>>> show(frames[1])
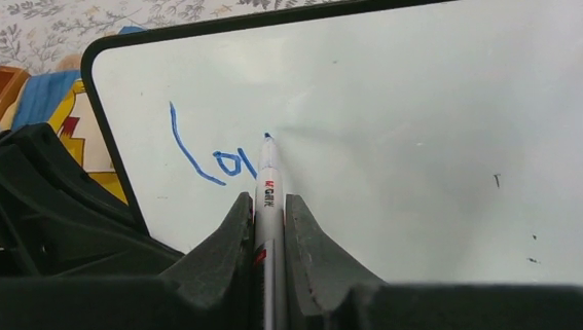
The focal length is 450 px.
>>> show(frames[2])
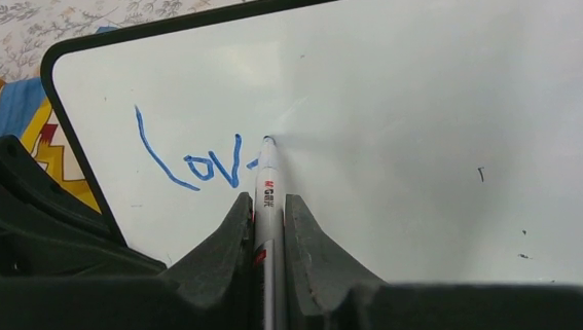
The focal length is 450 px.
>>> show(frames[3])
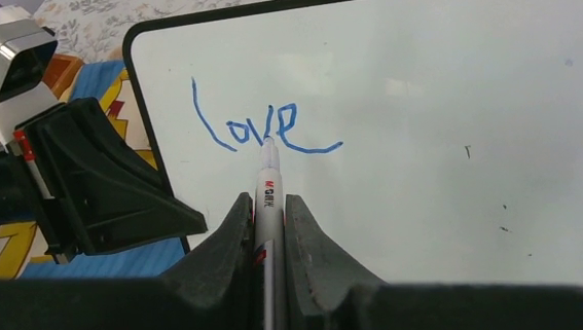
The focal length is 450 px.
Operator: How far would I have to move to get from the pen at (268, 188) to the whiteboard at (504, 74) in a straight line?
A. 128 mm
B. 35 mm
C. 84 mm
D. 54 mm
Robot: A. 128 mm
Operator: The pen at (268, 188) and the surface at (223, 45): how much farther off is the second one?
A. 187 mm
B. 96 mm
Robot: B. 96 mm
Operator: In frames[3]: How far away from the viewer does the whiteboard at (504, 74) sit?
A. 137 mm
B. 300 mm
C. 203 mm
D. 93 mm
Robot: C. 203 mm
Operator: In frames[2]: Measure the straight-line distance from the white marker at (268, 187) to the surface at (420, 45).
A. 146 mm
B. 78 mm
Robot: B. 78 mm
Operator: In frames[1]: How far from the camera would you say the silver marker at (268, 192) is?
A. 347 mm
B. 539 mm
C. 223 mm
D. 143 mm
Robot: D. 143 mm
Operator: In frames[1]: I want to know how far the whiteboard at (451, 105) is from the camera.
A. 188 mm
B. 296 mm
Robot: A. 188 mm
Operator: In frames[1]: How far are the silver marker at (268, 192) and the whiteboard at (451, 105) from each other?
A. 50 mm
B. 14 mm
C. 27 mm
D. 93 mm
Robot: D. 93 mm
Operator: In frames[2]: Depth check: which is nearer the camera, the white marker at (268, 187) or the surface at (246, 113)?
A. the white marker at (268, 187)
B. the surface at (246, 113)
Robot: A. the white marker at (268, 187)
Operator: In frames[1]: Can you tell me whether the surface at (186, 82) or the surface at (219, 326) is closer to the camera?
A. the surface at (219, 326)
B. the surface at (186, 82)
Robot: A. the surface at (219, 326)
